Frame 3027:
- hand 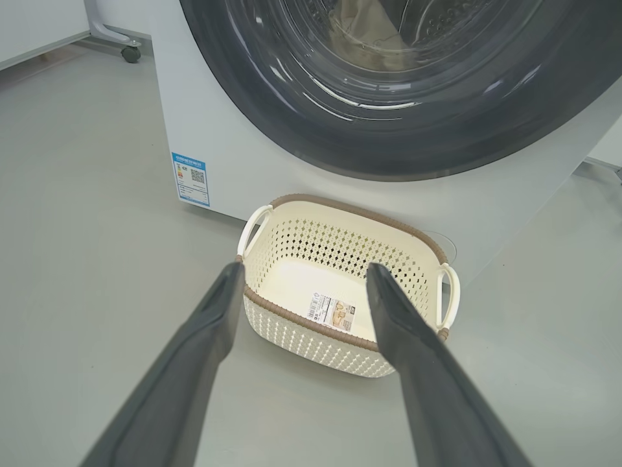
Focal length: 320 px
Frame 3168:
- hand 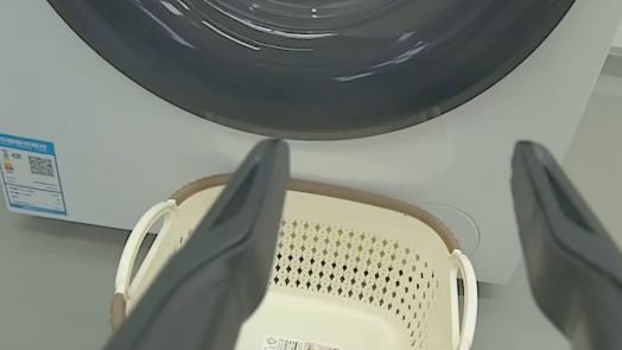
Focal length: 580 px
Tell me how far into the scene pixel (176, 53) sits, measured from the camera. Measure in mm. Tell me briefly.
It's 512 millimetres away.

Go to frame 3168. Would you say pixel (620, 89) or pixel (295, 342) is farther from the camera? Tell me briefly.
My answer is pixel (620, 89).

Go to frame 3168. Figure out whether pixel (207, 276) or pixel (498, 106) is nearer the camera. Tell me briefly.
Pixel (207, 276) is nearer the lens.

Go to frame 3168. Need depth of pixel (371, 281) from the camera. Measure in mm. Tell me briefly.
It's about 664 millimetres away.

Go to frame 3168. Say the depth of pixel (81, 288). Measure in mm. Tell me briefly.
I'd estimate 686 millimetres.

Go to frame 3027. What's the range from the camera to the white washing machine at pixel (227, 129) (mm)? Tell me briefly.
489 millimetres or so.

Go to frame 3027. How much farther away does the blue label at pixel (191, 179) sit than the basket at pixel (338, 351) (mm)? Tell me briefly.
Roughly 192 millimetres.

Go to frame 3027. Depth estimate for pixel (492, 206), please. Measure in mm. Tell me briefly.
460 millimetres from the camera.

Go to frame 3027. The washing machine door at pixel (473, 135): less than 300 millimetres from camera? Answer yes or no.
No

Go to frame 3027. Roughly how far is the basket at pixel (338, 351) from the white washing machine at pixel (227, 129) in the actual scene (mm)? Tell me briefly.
My estimate is 363 millimetres.

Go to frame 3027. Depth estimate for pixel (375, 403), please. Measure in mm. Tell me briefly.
It's 458 millimetres away.

